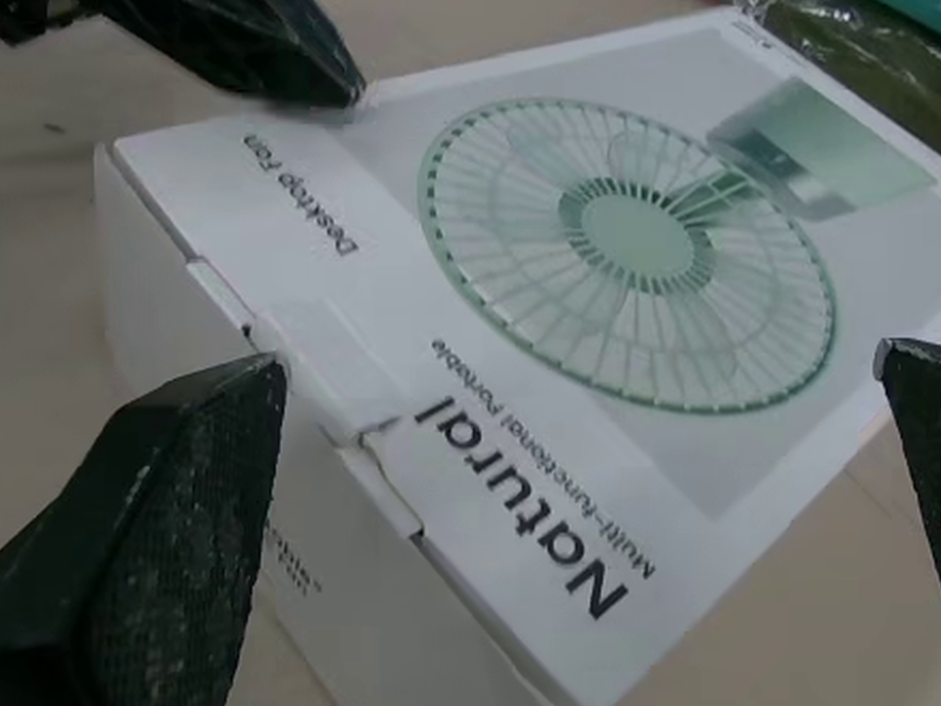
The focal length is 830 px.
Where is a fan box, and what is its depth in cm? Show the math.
Position in the image: (574, 289)
Edge pixels: (326, 117), (761, 553)
Span in the image = √((761 - 326)² + (553 - 117)²) = 616 px
True span ≈ 13.8 cm
Depth = focal length · true span / span in the image = 830 · 13.8 / 616 = 18.6 cm
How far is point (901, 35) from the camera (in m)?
0.45
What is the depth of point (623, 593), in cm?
13.8
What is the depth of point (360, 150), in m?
0.20
